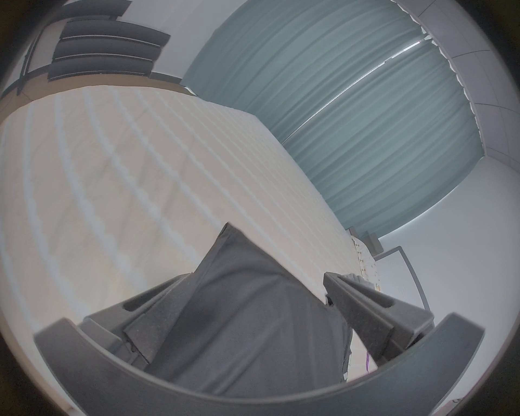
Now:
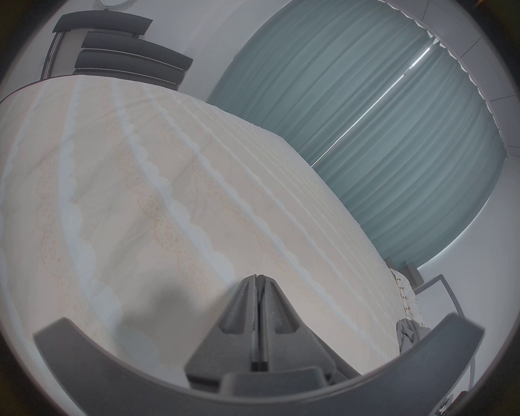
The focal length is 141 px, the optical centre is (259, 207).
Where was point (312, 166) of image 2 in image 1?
[283, 143]
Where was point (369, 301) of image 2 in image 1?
[309, 248]
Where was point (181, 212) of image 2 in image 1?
[186, 188]
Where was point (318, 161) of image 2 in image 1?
[289, 137]
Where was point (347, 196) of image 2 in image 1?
[315, 170]
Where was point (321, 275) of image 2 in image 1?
[263, 222]
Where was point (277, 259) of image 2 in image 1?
[234, 210]
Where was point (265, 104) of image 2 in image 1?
[243, 80]
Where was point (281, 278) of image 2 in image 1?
[235, 218]
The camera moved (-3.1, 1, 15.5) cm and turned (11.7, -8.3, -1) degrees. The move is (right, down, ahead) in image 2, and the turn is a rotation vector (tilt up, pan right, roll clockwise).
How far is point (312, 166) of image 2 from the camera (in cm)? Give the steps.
Match in image 1: (283, 143)
Lens distortion: small
Corrected for the turn = (283, 143) rotated by (-11.7, 8.3, 1) degrees = (303, 174)
Shift in x = 303 − 312 = -9 px, too small to triangulate
Depth by eye ≈ 129.4 cm
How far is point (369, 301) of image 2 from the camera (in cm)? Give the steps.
Match in image 1: (309, 248)
Lens distortion: too large to triangulate
Depth by eye ≈ 24.6 cm
